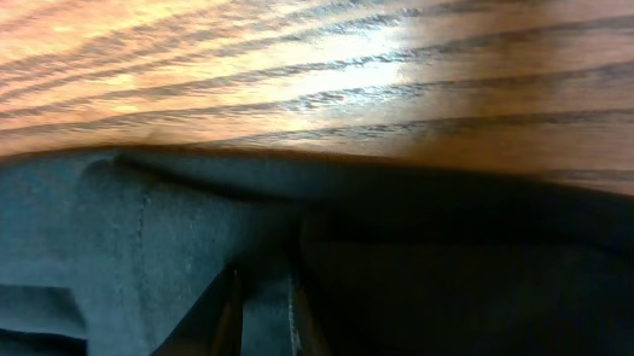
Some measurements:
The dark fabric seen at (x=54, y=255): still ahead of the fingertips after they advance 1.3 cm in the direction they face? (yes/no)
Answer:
yes
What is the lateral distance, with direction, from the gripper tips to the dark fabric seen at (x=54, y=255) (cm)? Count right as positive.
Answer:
-6.6
